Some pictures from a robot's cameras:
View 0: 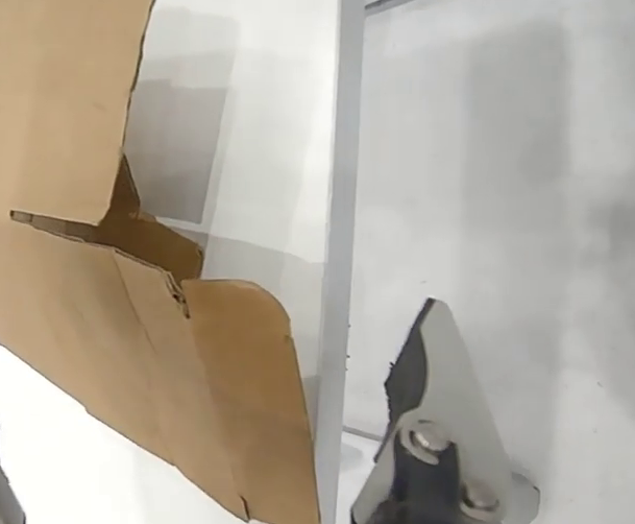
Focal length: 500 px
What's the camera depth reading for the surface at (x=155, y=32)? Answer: 18.1 cm.
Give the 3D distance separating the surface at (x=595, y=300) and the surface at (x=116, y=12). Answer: 90.5 cm.
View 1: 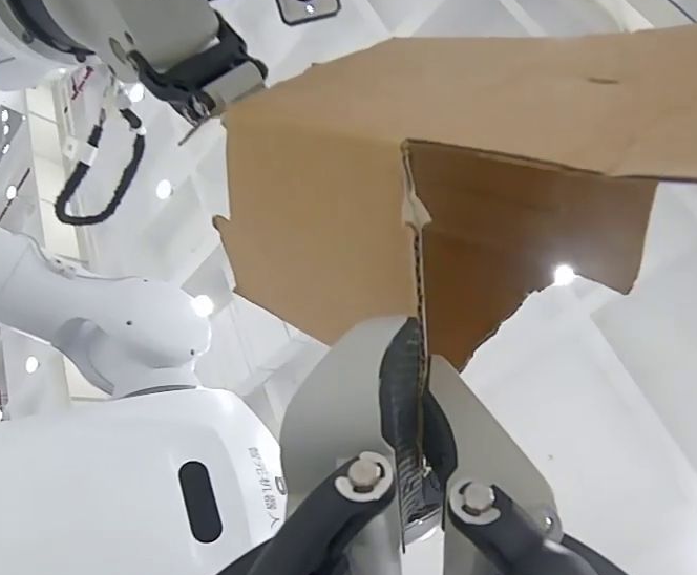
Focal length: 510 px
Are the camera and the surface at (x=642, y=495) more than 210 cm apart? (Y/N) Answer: Y.
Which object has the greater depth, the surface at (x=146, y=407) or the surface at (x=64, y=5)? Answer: The surface at (x=146, y=407).
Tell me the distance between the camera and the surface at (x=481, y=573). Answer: 7.3 cm.
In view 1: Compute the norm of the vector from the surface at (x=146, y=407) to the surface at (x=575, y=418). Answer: 494.2 cm.
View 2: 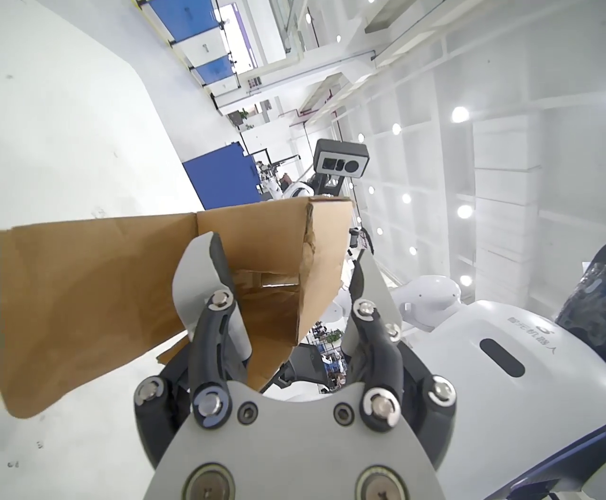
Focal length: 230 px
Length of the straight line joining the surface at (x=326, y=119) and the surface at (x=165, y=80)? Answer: 563.0 cm.
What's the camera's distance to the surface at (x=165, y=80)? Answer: 298.4 cm.
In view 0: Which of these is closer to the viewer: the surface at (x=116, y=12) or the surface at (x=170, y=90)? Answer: The surface at (x=116, y=12).
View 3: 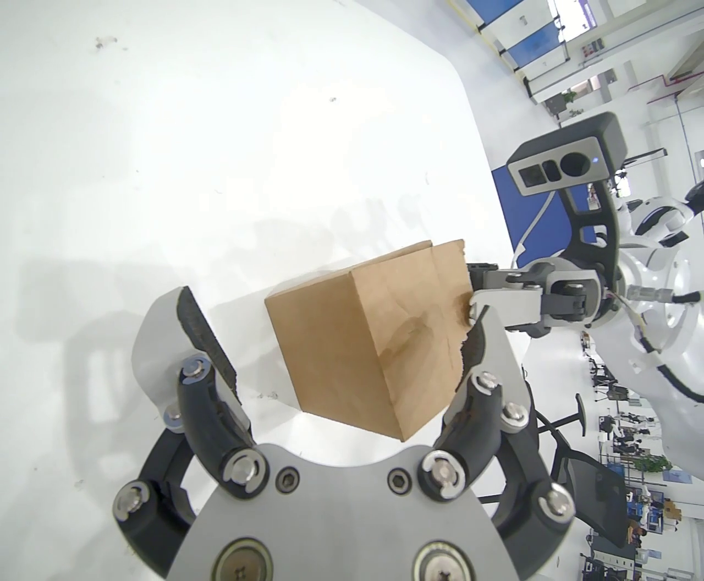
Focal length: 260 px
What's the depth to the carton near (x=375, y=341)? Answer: 11.4 cm.
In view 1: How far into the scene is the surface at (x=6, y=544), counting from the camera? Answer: 32.8 cm.
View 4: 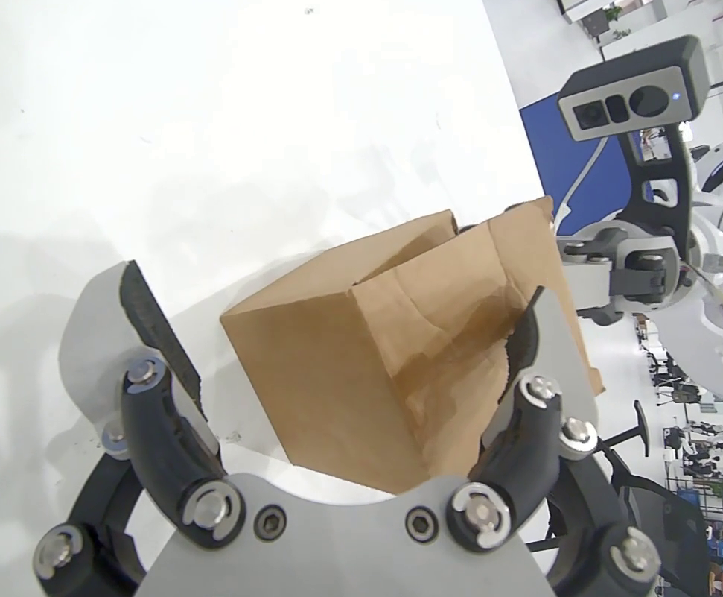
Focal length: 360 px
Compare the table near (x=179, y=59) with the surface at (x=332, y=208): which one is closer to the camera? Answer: The table near (x=179, y=59).
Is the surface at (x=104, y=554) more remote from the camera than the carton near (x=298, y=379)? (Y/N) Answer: N.
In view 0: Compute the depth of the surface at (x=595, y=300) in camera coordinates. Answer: 88.8 cm.
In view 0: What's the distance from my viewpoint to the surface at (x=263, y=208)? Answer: 14.8 cm.
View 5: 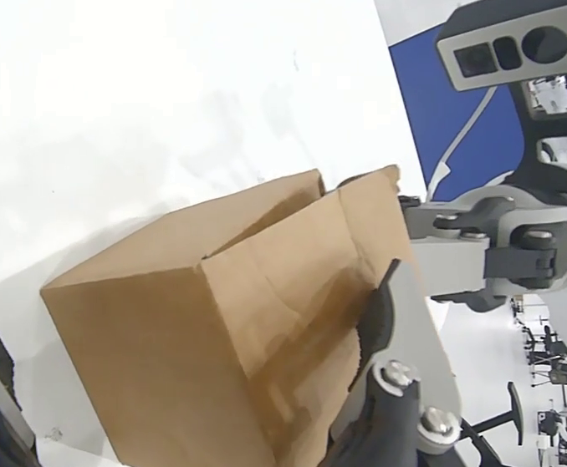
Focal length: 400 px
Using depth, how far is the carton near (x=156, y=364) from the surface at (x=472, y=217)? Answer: 14.5 cm.
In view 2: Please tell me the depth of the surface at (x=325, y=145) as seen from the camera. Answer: 28.0 cm.
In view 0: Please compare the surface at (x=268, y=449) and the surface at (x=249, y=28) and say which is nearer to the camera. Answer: The surface at (x=268, y=449).
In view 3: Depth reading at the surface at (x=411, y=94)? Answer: 35.0 cm.
